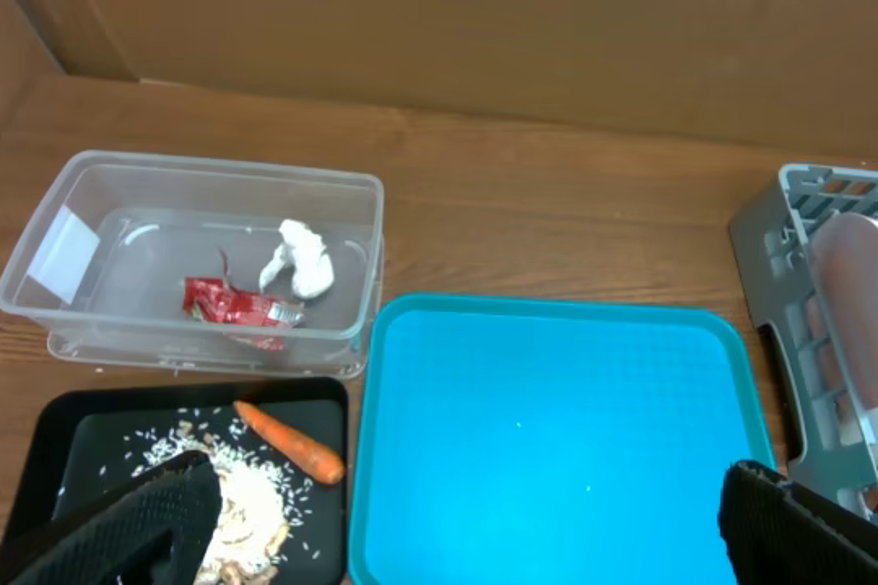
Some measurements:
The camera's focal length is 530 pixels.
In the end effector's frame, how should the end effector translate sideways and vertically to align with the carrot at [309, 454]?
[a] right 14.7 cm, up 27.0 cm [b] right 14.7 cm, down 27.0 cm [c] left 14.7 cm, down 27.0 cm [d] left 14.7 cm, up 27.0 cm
c
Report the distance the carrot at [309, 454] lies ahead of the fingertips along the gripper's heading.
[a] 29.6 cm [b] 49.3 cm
a
